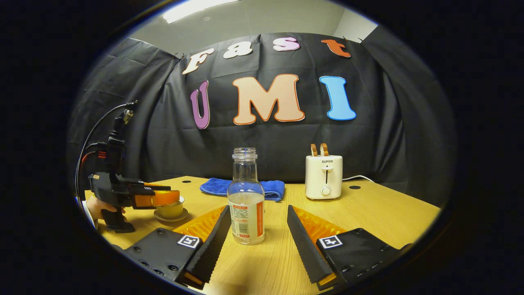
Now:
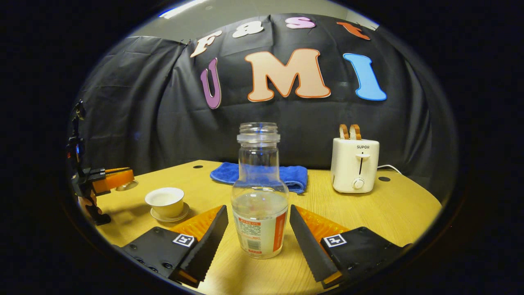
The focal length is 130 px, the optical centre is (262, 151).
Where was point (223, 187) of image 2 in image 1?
[213, 198]
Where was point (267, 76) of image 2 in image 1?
[250, 101]
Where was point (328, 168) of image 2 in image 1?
[302, 181]
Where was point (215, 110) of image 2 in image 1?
[203, 130]
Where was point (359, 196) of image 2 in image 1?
[328, 201]
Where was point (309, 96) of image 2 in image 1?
[285, 120]
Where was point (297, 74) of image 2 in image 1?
[276, 100]
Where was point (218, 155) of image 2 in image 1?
[204, 172]
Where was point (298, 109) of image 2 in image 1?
[276, 131]
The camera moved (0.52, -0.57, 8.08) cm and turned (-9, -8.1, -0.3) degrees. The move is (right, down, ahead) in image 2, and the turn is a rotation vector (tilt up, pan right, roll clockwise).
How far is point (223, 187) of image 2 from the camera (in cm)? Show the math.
In image 1: (213, 198)
Lens distortion: too large to triangulate
Depth ~ 37.0 cm
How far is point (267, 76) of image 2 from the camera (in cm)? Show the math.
In image 1: (250, 101)
Lens distortion: too large to triangulate
Depth ~ 48.0 cm
